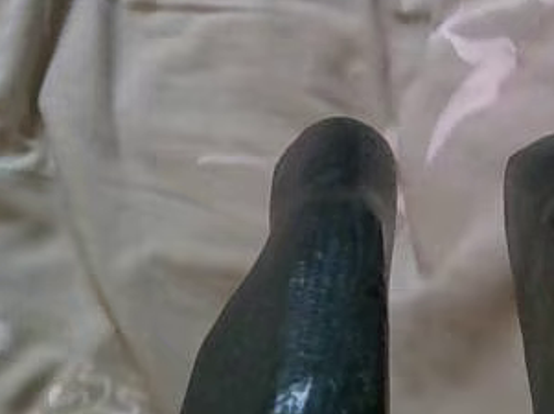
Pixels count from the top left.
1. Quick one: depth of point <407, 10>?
~0.356 m
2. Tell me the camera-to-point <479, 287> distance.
~0.229 m
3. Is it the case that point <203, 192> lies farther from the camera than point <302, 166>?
yep
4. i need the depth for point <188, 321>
~0.306 m
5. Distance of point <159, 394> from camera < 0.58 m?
yep
